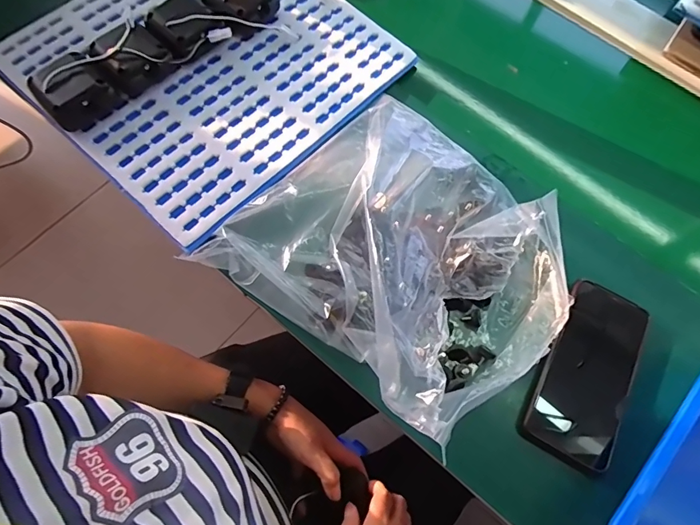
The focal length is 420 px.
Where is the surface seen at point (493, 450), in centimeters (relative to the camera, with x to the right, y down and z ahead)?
(12.7, 16.6, 37.5)

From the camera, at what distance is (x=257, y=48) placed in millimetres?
487

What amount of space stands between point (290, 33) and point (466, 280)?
13.72 inches

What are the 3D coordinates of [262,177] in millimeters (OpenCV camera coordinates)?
(-89, -87, 433)

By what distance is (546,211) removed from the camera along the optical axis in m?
0.381

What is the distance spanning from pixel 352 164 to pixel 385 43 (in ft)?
0.617

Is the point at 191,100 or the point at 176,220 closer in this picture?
the point at 176,220

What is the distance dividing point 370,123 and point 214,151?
0.536 feet

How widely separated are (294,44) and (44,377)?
41.5cm

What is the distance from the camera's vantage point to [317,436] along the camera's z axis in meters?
0.473

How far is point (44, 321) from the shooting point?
1.100 feet

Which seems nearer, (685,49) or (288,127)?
(288,127)

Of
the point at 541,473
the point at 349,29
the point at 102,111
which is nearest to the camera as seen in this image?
the point at 541,473

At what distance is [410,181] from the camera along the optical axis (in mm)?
382

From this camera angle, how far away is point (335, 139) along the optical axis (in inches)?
17.64

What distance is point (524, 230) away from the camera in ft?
1.253

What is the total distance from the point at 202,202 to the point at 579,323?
2.352 feet

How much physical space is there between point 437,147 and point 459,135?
60 millimetres

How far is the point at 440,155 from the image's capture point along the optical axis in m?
0.423

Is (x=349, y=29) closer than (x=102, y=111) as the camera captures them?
No

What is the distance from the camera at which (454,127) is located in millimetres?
486

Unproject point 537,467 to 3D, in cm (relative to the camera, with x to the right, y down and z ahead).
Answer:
(16.7, 18.3, 37.8)

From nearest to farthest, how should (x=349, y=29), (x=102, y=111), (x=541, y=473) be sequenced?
1. (x=541, y=473)
2. (x=102, y=111)
3. (x=349, y=29)
